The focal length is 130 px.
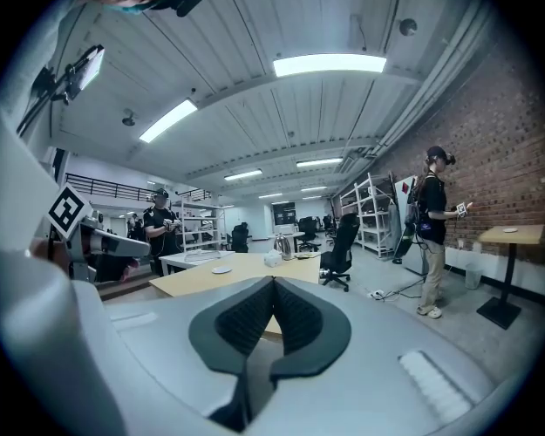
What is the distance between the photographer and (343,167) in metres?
3.831

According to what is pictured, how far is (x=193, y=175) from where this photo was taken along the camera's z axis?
3.718m

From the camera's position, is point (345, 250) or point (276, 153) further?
point (276, 153)

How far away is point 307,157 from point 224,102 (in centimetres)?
273.0

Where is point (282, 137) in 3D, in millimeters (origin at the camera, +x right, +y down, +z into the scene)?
(220, -1737, 2559)

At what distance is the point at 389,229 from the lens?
2359mm

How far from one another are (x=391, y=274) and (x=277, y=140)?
11.196 ft

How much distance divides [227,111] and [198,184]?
11.165 feet

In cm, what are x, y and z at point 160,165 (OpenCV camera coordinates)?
(-309.4, -142.5, 286.8)

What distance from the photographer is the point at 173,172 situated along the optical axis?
3.349 metres

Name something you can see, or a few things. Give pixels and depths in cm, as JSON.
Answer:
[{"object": "plate", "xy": [222, 269], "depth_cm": 94.1}]

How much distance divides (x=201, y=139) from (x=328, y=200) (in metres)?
4.953

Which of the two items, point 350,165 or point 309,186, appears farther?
point 309,186

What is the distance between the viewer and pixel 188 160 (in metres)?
2.949

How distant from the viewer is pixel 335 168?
4223mm

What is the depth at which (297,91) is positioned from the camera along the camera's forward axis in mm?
1408

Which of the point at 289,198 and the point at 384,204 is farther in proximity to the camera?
the point at 289,198

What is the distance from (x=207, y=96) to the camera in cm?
131.4
